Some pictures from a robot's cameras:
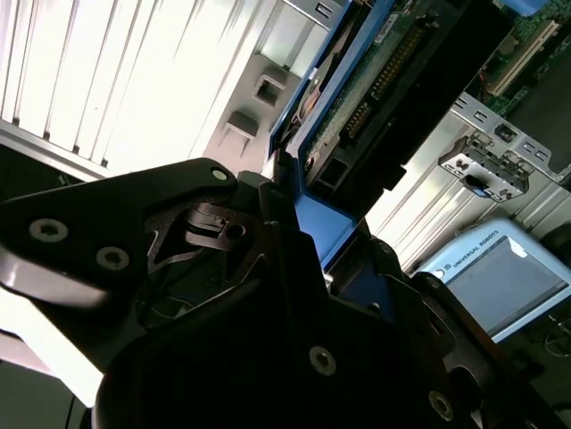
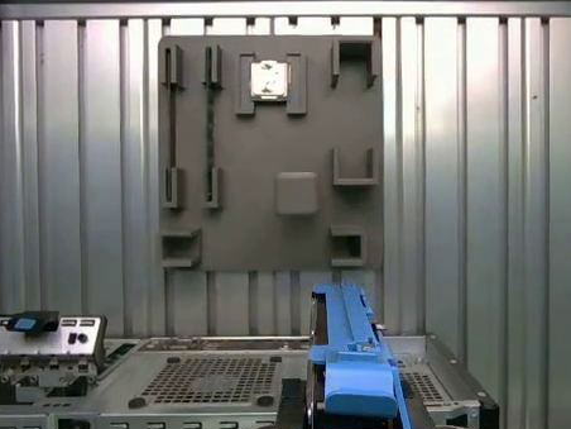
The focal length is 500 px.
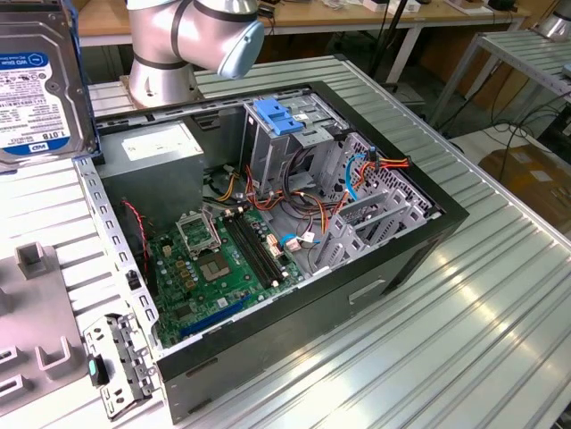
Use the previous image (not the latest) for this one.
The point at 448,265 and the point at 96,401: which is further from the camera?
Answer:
The point at 448,265
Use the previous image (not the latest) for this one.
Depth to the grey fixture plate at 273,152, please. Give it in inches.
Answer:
18.2 inches
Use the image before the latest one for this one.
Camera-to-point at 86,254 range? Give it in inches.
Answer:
19.3 inches
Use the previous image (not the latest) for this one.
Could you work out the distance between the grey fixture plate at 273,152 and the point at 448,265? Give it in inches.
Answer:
7.7 inches
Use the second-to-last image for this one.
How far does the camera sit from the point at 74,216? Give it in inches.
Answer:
19.2 inches
